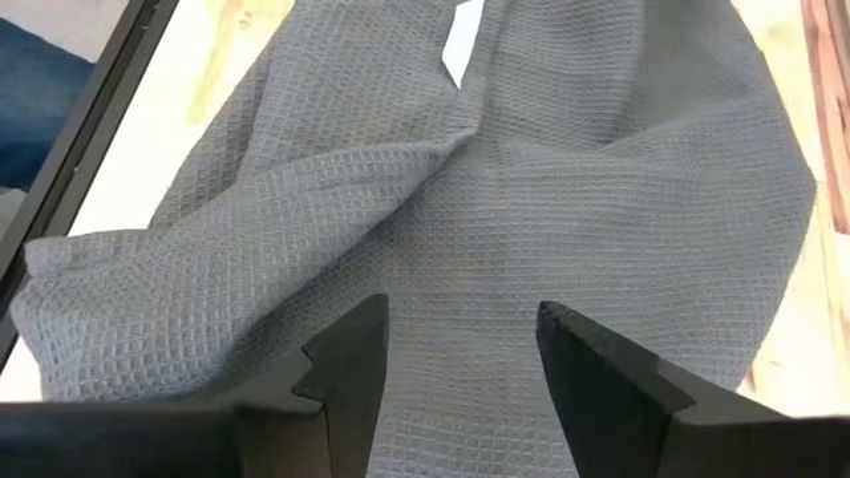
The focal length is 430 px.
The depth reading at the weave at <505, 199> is 18 cm.
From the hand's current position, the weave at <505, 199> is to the right.
